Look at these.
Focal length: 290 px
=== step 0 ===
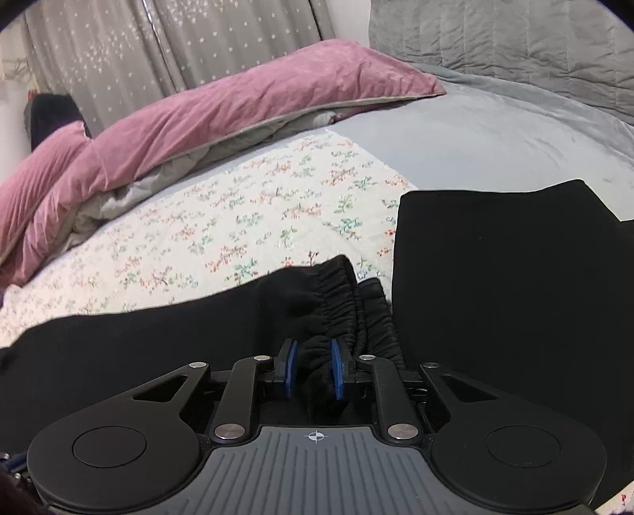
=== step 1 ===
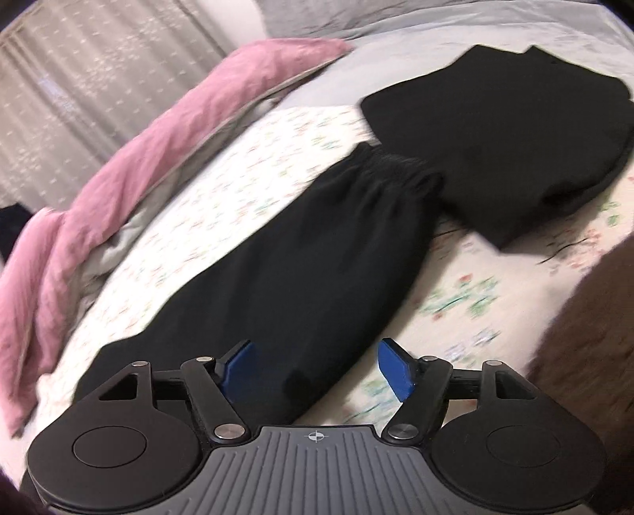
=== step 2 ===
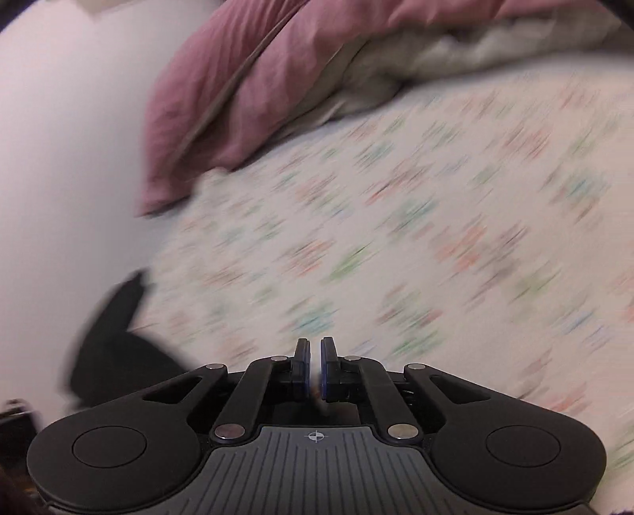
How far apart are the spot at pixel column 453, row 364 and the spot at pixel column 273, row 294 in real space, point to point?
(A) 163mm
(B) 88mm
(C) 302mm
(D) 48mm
A
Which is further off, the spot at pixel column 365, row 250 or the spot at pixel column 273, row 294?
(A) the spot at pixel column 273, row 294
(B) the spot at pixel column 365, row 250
A
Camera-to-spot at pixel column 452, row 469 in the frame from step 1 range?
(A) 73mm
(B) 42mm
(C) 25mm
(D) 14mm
B
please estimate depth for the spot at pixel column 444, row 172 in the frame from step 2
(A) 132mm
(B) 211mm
B
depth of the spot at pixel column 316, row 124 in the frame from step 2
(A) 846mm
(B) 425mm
B
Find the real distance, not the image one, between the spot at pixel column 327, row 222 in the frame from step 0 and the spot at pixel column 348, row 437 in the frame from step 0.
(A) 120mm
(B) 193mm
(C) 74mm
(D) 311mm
D
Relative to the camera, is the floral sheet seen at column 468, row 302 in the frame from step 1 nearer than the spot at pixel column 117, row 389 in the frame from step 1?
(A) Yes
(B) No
B
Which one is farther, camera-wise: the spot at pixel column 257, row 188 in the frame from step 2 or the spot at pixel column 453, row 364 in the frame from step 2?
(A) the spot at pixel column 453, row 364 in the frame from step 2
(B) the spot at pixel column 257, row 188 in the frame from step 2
B
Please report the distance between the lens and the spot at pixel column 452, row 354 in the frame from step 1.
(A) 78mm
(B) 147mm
B
